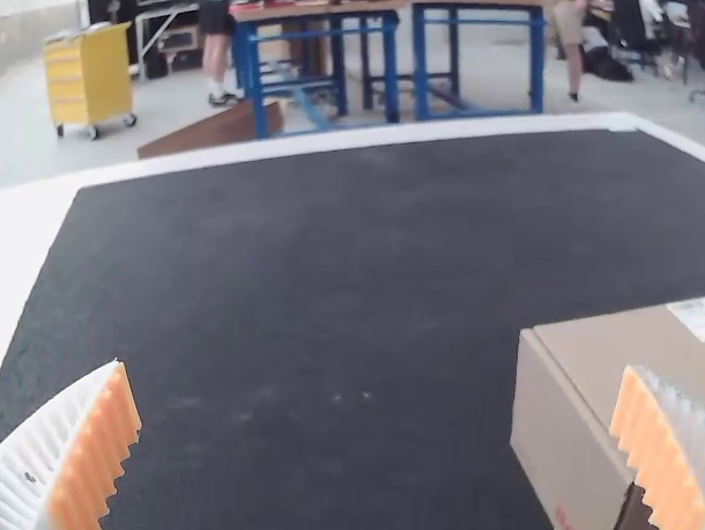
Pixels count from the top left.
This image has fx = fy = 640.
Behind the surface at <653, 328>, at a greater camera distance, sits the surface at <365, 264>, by 1.0 feet.
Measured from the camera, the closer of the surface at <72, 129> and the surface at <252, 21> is the surface at <252, 21>.
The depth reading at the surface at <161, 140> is 9.8 feet.
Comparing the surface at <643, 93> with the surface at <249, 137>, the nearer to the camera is the surface at <249, 137>.
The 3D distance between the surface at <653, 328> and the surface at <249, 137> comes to 10.6 feet.
